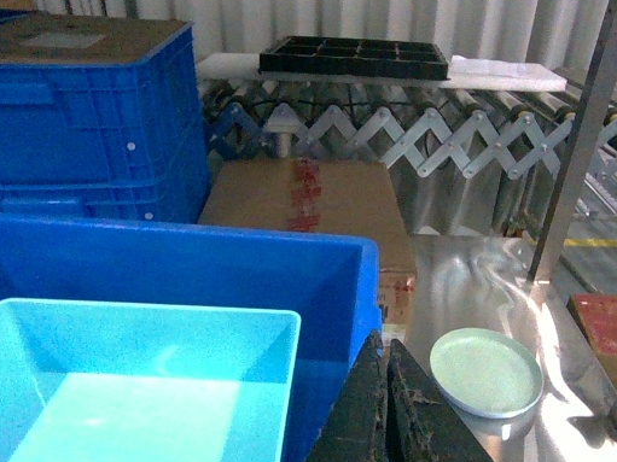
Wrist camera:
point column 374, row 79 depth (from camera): 47.2 in
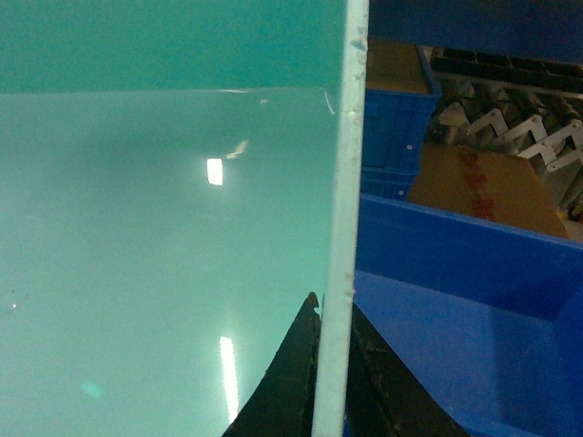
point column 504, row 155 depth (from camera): 44.4 in
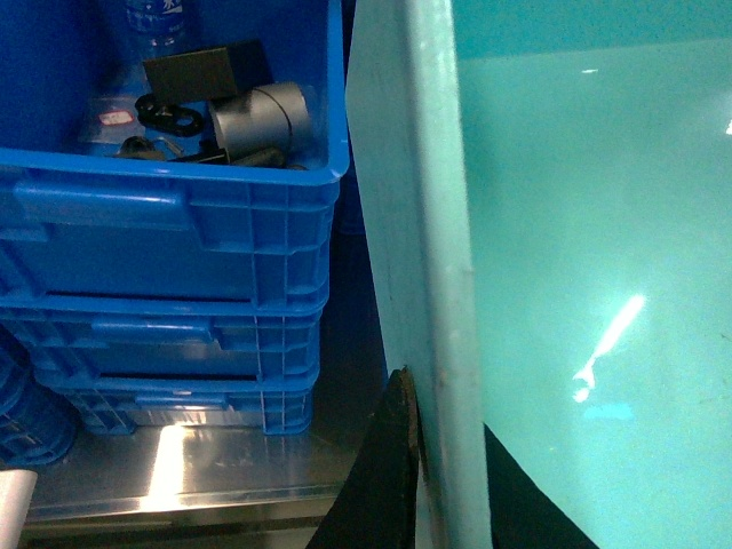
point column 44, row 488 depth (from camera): 23.3 in
